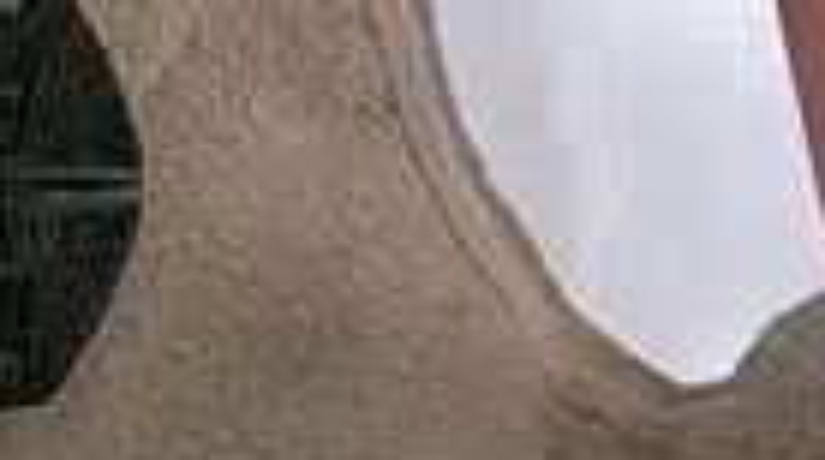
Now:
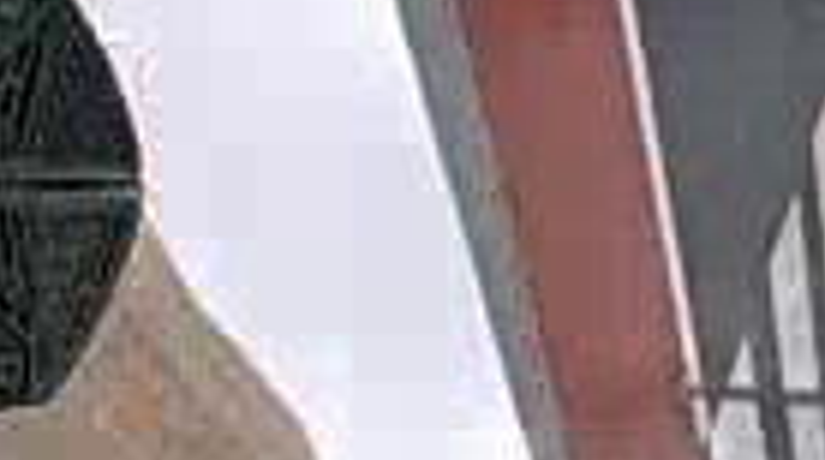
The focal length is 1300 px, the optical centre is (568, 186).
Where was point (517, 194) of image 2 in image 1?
hidden
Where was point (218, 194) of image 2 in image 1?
[554, 98]
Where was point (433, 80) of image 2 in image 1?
hidden
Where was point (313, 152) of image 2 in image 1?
[657, 56]
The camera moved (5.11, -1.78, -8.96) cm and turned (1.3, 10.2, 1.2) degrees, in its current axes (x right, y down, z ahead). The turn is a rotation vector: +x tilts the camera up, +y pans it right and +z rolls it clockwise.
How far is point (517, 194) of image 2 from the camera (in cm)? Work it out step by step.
Match in image 1: hidden, so can't triangulate
Depth ≈ 267.5 cm
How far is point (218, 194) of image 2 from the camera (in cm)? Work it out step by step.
Match in image 1: (554, 98)
Lens distortion: small
Corrected for the turn = (554, 98) rotated by (-1.3, -10.2, -1.2) degrees = (318, 129)
Parallax in x = 318 − 218 = 100 px
Pixels from centre = 318 − 568 = -250 px
Depth = (focal length × move right − pixels from centre × move ahead) ÷ parallax = (1300 × 5.11 − (-250) × (-8.96)) ÷ 100 = (6643 − 2240) ÷ 100 = 4403 ÷ 100 = 44.0 cm
